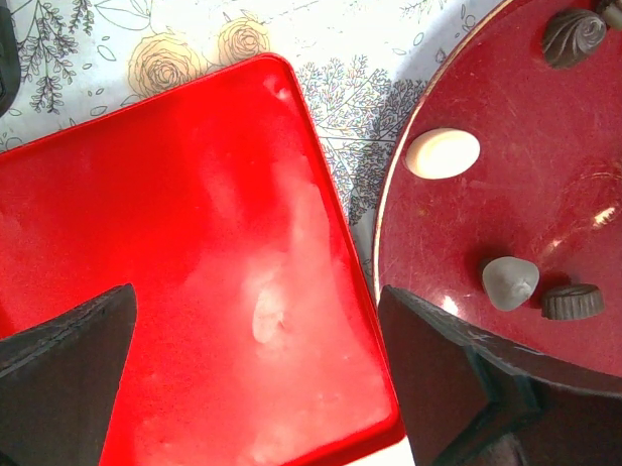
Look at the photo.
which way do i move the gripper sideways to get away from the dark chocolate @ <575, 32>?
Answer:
left
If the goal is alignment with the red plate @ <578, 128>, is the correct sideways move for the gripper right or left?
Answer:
right
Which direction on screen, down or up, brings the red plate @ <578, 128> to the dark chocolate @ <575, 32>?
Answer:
up
